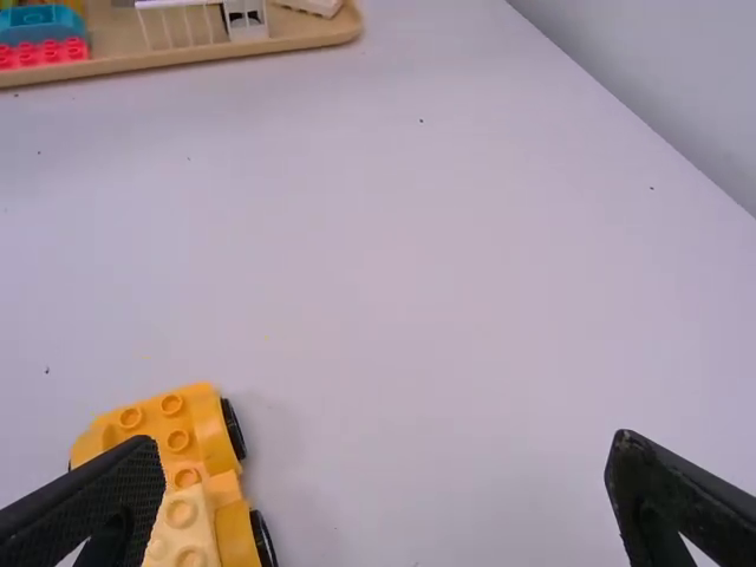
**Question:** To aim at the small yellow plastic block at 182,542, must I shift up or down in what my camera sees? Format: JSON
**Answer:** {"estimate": "down"}

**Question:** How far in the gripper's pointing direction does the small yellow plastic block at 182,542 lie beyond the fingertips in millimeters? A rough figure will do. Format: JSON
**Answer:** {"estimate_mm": 27}

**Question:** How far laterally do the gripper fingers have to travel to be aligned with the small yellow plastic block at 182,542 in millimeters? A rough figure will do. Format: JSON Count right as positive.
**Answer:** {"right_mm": -64}

